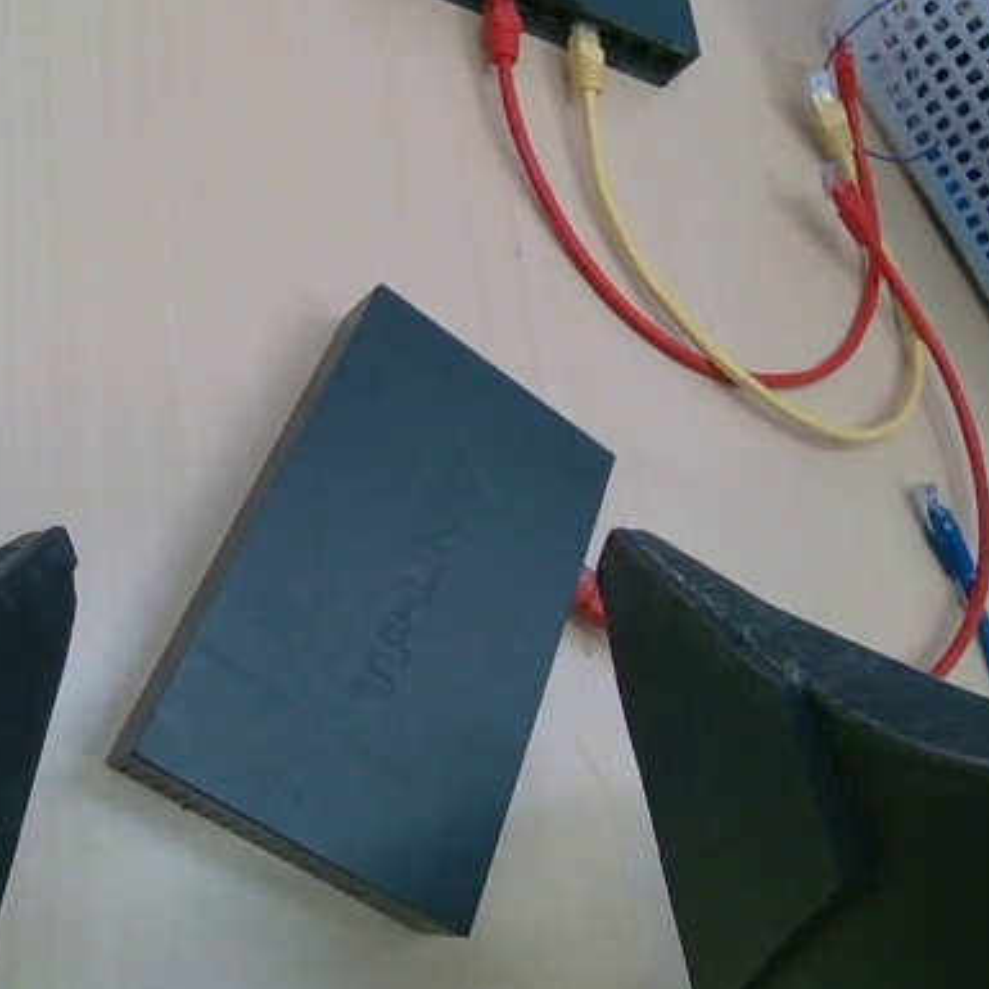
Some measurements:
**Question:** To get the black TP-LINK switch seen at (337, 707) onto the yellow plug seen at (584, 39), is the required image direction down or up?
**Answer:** up

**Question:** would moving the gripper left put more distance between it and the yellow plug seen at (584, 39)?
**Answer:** Yes

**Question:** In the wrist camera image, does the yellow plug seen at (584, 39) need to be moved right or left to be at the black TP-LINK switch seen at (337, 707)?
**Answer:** left

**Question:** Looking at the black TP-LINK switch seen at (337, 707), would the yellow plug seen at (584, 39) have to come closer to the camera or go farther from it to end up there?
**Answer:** closer

